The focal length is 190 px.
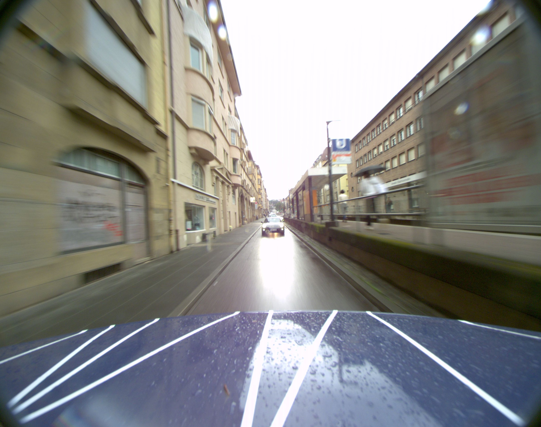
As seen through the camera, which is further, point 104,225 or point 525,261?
point 104,225

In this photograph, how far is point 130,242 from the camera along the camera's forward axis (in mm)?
6048

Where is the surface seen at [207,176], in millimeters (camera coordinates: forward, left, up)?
(12904, 4321, 2634)

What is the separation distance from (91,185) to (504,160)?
7.30 metres

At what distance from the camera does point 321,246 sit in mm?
8379

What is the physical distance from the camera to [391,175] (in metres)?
5.21

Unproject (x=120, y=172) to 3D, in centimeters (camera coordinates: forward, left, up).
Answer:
(562, 448, 126)

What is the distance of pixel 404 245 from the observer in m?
3.93

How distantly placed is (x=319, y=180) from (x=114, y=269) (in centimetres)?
959

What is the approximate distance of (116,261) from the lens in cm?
513

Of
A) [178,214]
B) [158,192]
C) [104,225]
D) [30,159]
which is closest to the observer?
[30,159]

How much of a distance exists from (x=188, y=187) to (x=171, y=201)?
1.88m

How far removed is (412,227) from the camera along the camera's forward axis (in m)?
2.97

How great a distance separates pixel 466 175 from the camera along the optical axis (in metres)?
2.12

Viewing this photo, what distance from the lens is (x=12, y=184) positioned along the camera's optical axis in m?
3.13

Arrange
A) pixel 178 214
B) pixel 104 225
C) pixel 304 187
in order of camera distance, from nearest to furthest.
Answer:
pixel 104 225 → pixel 178 214 → pixel 304 187

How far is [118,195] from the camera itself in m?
5.55

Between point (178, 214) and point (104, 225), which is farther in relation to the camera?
point (178, 214)

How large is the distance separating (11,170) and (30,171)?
260mm

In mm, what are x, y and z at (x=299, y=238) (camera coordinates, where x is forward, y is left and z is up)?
(11571, -1719, -1399)

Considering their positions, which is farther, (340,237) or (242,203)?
(242,203)

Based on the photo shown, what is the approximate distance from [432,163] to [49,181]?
658cm

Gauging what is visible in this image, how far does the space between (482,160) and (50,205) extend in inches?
266
